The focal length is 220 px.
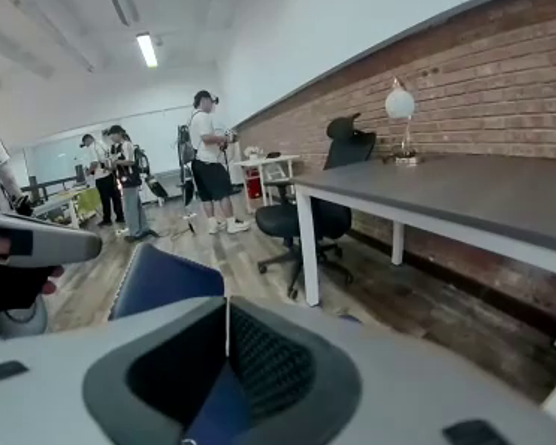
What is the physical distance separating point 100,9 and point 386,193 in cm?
393.8

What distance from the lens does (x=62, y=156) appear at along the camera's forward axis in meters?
3.387

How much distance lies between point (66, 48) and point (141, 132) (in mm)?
2198

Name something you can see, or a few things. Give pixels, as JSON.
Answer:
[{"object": "blue chair", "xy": [156, 277]}]

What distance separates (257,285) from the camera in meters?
1.536

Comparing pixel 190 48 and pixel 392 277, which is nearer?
pixel 392 277

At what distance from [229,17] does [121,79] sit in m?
2.735

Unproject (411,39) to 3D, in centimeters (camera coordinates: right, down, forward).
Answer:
(79.3, -94.6, 94.1)

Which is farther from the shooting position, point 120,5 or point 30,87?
point 30,87

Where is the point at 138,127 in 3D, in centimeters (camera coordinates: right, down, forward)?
(-288.1, -195.1, 381.4)

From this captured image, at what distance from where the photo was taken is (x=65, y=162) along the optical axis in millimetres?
3458

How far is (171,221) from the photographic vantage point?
3067 millimetres

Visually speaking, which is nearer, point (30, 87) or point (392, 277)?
point (392, 277)

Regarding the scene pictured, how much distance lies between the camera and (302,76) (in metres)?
1.756

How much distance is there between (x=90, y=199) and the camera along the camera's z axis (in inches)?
125.51

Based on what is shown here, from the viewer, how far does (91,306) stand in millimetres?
1273

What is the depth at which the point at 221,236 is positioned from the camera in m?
2.414

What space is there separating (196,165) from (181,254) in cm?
91.9
